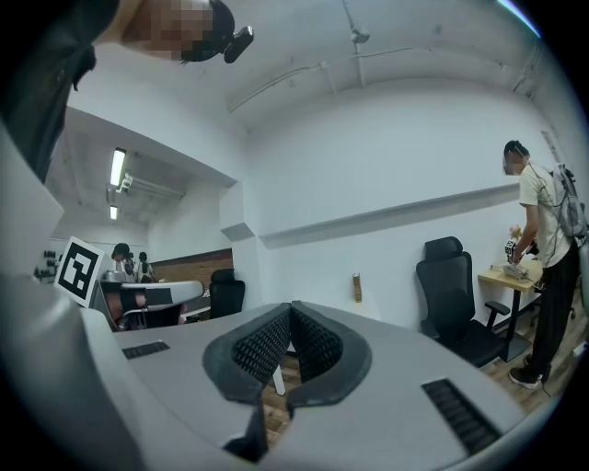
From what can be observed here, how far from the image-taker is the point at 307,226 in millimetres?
1291

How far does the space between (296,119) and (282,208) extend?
117.8cm

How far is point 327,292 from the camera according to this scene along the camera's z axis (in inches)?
49.45

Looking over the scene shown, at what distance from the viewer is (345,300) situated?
1178 millimetres

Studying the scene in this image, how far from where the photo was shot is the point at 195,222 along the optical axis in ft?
7.07

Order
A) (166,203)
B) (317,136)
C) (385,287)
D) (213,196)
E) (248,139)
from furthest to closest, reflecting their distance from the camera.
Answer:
1. (166,203)
2. (213,196)
3. (248,139)
4. (317,136)
5. (385,287)

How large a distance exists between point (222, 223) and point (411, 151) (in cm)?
204.7

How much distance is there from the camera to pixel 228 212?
4.778ft

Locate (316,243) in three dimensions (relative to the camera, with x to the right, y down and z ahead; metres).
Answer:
(0.211, 0.104, 1.354)

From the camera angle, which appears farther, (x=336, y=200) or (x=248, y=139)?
(x=248, y=139)

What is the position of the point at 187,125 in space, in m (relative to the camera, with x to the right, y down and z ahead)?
(-1.029, -1.029, 0.932)

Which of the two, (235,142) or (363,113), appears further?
(235,142)

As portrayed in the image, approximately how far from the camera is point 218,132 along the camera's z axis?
128.2cm

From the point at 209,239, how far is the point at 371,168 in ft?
7.36

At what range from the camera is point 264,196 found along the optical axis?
148.7 cm

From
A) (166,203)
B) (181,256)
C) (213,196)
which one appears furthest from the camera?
(166,203)

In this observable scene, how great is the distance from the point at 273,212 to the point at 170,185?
9.211 ft

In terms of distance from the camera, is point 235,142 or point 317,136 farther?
point 235,142

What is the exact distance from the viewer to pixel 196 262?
88.48 inches

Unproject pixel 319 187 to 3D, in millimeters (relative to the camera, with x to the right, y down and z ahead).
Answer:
(232, -422, 1240)

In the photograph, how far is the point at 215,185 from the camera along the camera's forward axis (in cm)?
203.0

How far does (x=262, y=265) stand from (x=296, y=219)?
2.012ft

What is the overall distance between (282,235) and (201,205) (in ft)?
5.63
